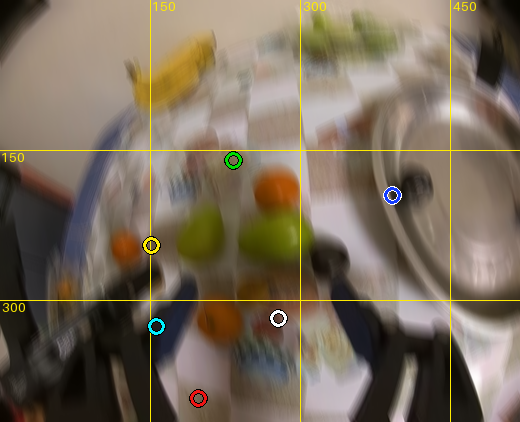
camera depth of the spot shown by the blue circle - 12.0 centimeters
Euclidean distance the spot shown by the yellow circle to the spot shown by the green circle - 14.3 centimeters
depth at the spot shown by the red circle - 13.5 centimeters
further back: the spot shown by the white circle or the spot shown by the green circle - the spot shown by the green circle
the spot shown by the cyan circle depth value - 6.5 centimeters
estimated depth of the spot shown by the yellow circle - 23.1 centimeters
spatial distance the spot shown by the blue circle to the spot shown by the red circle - 24.7 centimeters
